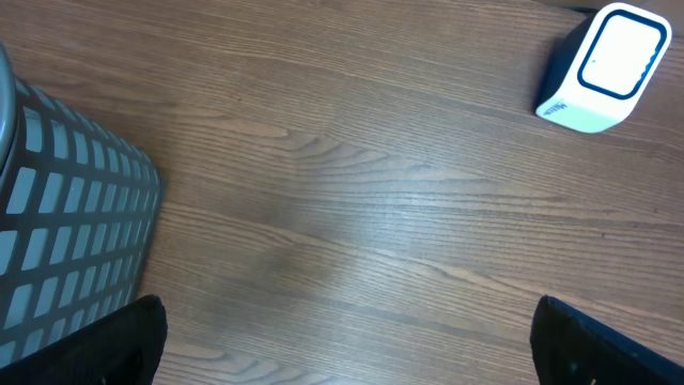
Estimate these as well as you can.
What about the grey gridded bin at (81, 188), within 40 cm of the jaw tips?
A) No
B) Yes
B)
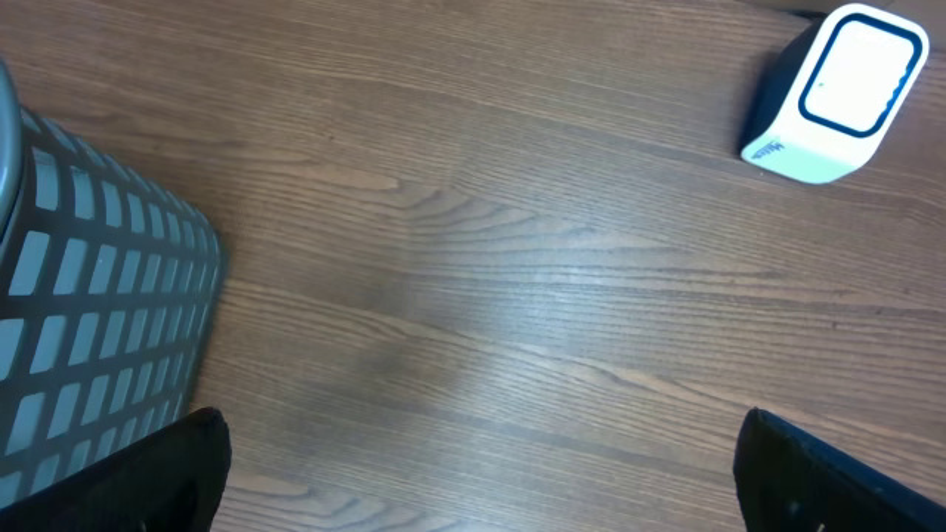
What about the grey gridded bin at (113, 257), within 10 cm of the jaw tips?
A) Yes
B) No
B)
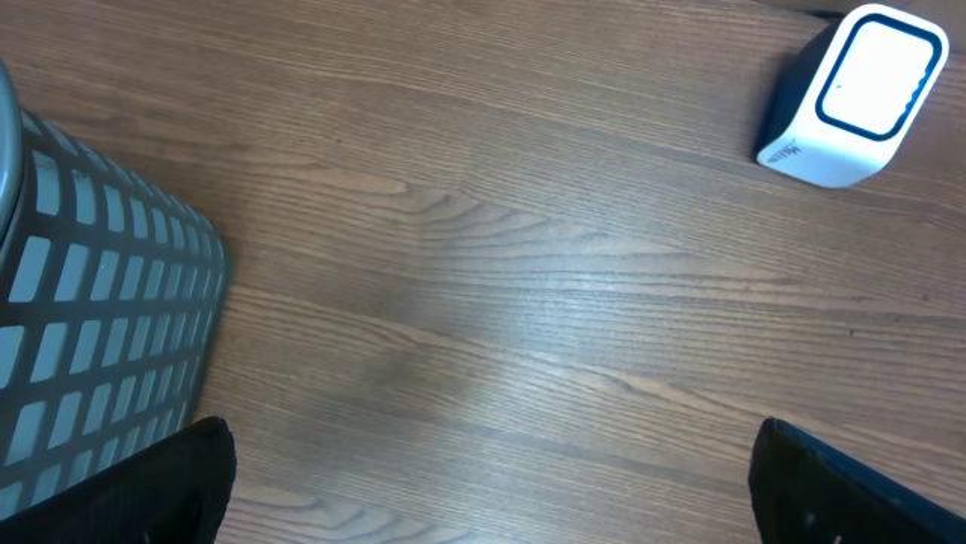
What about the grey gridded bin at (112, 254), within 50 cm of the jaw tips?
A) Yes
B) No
A)
